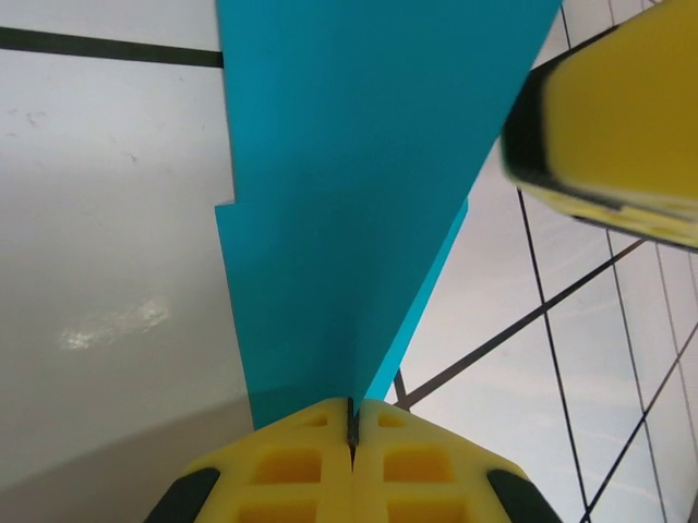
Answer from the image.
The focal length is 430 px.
How far off is the spot at pixel column 158, row 94 from whoever took this picture?
A) 9.1 centimetres
B) 13.7 centimetres
A
Give me the direct distance from the spot at pixel column 313, row 435 to the spot at pixel column 690, row 232.
A) 7.5 centimetres
B) 15.4 centimetres
A
What distance separates the spot at pixel column 659, row 372 from the spot at pixel column 692, row 300?
A) 22.6 centimetres
B) 13.2 centimetres
B
